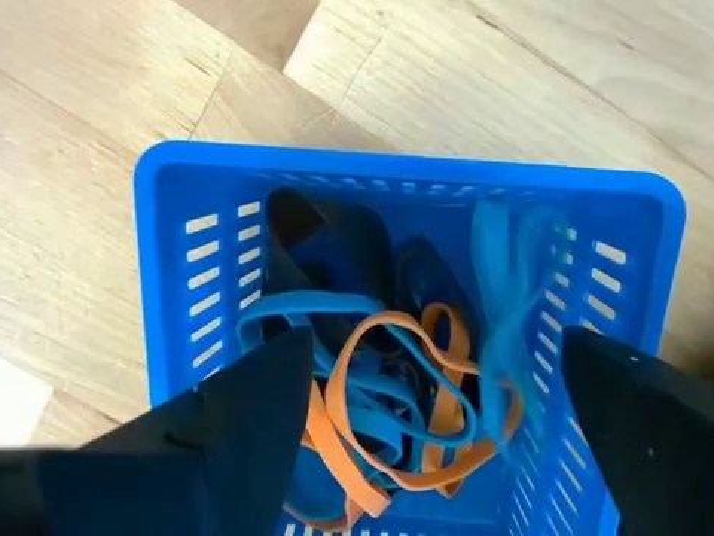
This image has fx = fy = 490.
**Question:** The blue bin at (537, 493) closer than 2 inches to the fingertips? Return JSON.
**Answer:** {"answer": false}

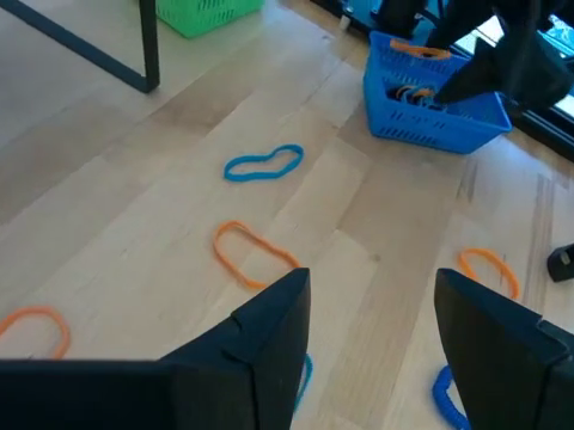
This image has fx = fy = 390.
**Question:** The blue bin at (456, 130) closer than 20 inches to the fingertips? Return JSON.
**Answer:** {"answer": true}

